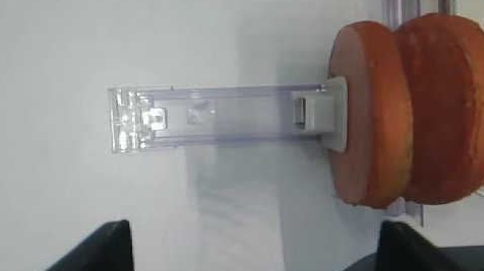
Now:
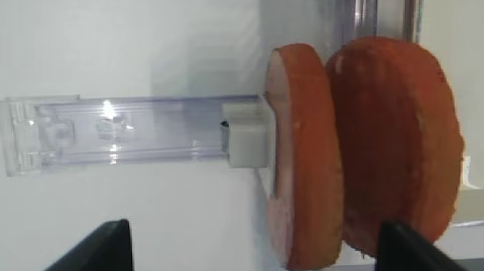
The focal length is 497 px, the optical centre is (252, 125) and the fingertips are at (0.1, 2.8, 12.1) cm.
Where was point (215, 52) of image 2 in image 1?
[284, 49]
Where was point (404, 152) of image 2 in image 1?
[458, 91]
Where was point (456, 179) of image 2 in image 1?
out of view
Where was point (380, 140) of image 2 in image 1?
[435, 91]
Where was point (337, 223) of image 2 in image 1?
[408, 144]
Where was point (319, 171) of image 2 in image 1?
[393, 97]
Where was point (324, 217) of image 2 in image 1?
[398, 137]
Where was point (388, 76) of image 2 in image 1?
[438, 36]
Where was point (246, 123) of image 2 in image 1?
[318, 95]
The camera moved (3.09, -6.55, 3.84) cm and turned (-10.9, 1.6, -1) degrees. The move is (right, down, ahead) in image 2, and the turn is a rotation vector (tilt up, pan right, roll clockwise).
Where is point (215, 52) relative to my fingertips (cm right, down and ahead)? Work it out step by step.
In image 1: (284, 49)
Lens distortion: small
With the camera's turn undone = (284, 49) rotated by (10.9, -1.6, 1) degrees = (274, -51)
Shift in y = -51 - 52 = -103 px
Pixels from centre = -51 - 125 = -176 px
Depth = (focal length × move down - pixels from centre × move ahead) / shift = (497 × (-6.55) - (-176) × 3.84) / (-103) = (-3255.35 - (-675.84)) / (-103) = -2579.51 / (-103) = 25.0 cm
Right of the camera = (x - centre x) × depth / focal length = (215 - 252) × 25.0 / 497 = -1.9 cm
Down from the camera = (y - centre y) × depth / focal length = (52 - 125) × 25.0 / 497 = -3.7 cm
Offset = (right, down, depth) - fingertips = (-1.9, -3.7, 25.0) - (0.1, 2.8, 12.1) = (-2.0, -6.5, 12.9) cm
Between the fingers? no
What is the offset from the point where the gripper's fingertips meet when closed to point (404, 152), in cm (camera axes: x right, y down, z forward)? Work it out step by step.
In image 1: (458, 91)
Lens distortion: small
With the camera's turn undone = (458, 91) rotated by (10.9, -1.6, 1) degrees = (449, -2)
Shift in y = -2 - 152 = -154 px
Pixels from centre = -2 - 125 = -127 px
Depth = (focal length × move down - pixels from centre × move ahead) / shift = (497 × (-6.55) - (-127) × 3.84) / (-154) = (-3255.35 - (-487.68)) / (-154) = -2767.67 / (-154) = 18.0 cm
Right of the camera = (x - centre x) × depth / focal length = (404 - 252) × 18.0 / 497 = 5.5 cm
Down from the camera = (y - centre y) × depth / focal length = (152 - 125) × 18.0 / 497 = 1.0 cm
Offset = (right, down, depth) - fingertips = (5.5, 1.0, 18.0) - (0.1, 2.8, 12.1) = (5.4, -1.8, 5.9) cm
Between the fingers? no
